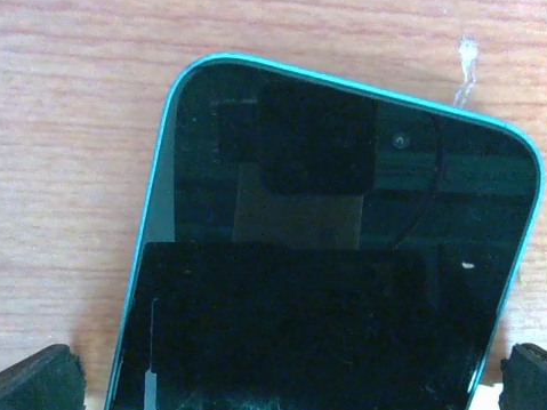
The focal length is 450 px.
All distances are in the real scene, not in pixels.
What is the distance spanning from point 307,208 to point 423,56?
0.125 ft

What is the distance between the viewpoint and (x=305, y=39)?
8.8 centimetres

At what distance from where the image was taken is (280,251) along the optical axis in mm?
87

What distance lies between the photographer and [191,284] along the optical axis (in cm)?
8.9

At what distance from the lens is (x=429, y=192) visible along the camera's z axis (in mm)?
85

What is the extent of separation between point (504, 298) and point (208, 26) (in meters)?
0.081

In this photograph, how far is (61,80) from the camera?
0.297 feet

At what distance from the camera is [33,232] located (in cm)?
9.5

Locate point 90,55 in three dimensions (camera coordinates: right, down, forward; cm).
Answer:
(-3.6, -3.0, 9.0)

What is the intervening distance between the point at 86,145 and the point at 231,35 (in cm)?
3.7

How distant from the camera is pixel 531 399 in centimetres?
8.0

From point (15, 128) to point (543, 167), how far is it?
0.105 metres

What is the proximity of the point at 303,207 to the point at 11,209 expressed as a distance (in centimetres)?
6.1

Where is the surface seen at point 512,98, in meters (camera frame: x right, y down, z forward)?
(0.048, -0.021, 0.089)

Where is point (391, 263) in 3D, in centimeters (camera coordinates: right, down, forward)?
(2.3, 1.2, 8.8)

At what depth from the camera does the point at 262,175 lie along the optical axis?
85mm

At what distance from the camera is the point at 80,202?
0.094m

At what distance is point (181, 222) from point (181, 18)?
0.040 meters
